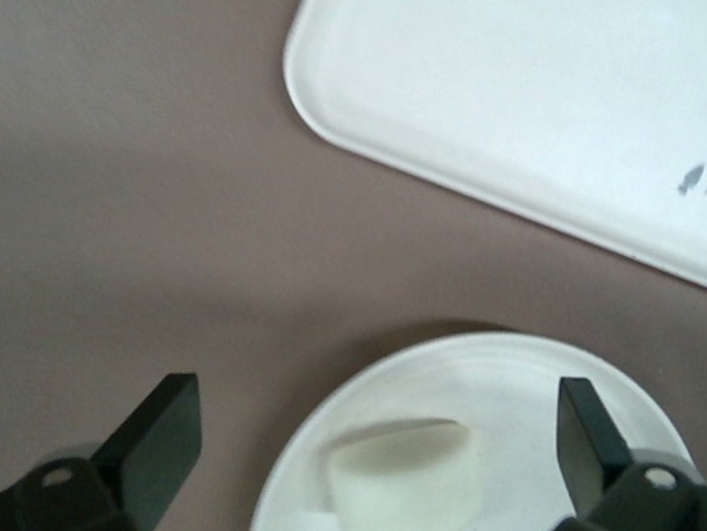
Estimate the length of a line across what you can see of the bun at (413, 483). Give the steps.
True span ~ 6.3 cm
Edges: (330, 496), (481, 473)
Span in the image = sqrt((481 - 330)**2 + (496 - 473)**2) = 153 px
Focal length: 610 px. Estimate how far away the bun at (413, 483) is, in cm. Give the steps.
Depth = focal length * true span / span in the image = 610 * 6.3 / 153 = 25.1 cm
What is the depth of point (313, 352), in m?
0.262
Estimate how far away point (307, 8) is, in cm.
25.7
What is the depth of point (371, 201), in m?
0.264
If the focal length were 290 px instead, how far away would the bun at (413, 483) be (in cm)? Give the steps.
Depth = focal length * true span / span in the image = 290 * 6.3 / 153 = 11.9 cm
